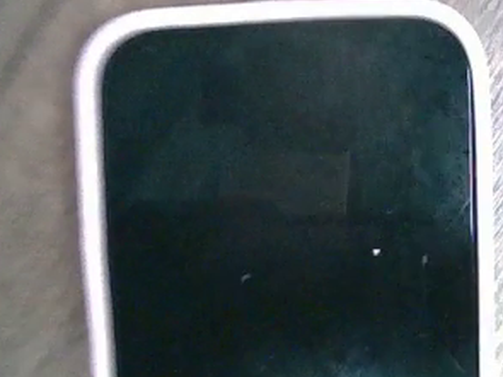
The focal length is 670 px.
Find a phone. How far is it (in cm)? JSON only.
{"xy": [283, 157], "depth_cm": 13.3}
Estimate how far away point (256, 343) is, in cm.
13.6
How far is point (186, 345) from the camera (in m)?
0.136
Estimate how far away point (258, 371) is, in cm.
13.6
